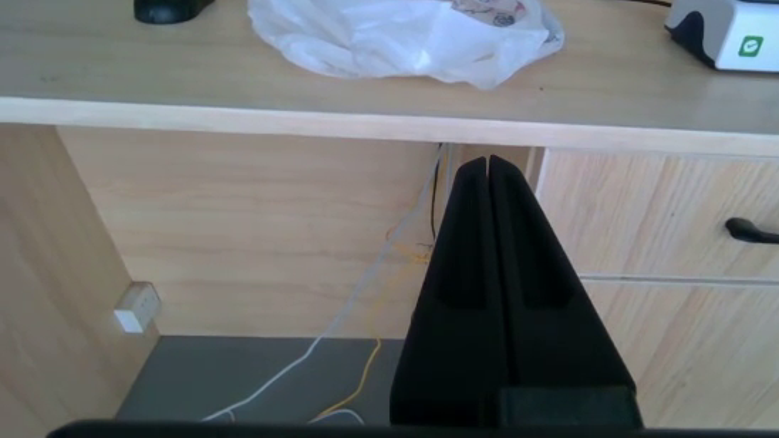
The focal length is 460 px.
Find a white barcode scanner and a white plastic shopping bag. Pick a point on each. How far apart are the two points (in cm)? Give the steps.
White barcode scanner: pixel (751, 19), depth: about 38.0 cm
White plastic shopping bag: pixel (398, 12), depth: about 25.4 cm
Gap in the image plane: about 28.9 cm
Depth gap = 38.0 - 25.4 = 12.6 cm
Total distance = sqrt(gap in the image plane^2 + depth gap^2) = sqrt(28.9^2 + 12.6^2) = 31.5 cm
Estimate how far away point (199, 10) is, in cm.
43.4
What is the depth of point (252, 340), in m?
1.171
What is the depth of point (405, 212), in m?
0.943
